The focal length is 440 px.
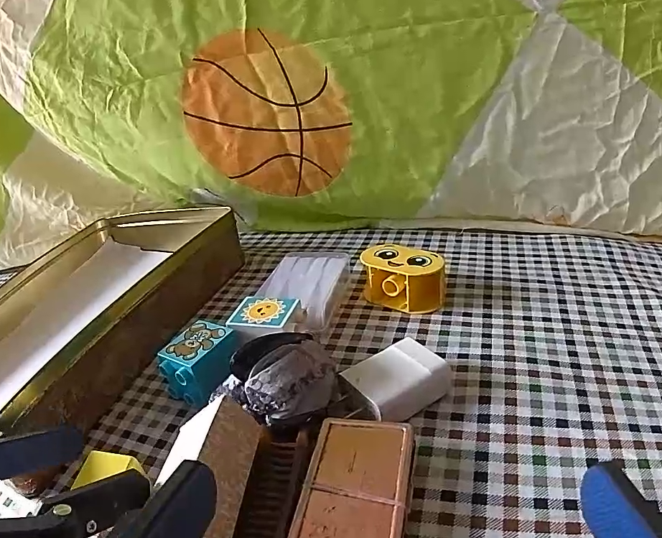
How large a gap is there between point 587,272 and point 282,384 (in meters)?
0.260

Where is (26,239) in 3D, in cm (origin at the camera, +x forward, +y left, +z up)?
(49.0, 41.1, 5.6)

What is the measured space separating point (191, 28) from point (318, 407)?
335 mm

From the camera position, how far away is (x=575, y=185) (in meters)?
0.343

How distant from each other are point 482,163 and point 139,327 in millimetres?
295

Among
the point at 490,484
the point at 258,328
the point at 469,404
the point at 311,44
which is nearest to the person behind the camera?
the point at 490,484

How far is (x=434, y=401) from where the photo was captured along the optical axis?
0.216 metres

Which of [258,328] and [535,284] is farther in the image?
[535,284]

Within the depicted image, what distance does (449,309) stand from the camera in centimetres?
29.4

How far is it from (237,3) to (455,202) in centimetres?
26.2

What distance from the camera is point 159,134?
15.24 inches

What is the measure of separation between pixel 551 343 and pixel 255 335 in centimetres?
17.9

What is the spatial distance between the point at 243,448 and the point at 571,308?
0.236 m

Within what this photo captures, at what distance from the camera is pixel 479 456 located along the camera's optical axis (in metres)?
0.180

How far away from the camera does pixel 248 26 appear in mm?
331

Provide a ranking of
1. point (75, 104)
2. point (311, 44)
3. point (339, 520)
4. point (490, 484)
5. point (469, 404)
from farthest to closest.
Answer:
point (75, 104) → point (311, 44) → point (469, 404) → point (490, 484) → point (339, 520)

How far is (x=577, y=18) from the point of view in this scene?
0.912ft

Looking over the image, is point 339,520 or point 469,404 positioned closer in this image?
point 339,520

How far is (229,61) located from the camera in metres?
0.348

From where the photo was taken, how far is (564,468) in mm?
163

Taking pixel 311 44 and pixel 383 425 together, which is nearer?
pixel 383 425

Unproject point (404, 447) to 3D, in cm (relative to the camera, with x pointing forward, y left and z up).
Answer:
(17.2, -3.0, -7.4)

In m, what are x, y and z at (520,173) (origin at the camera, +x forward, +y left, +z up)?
(0.350, -0.160, 0.087)
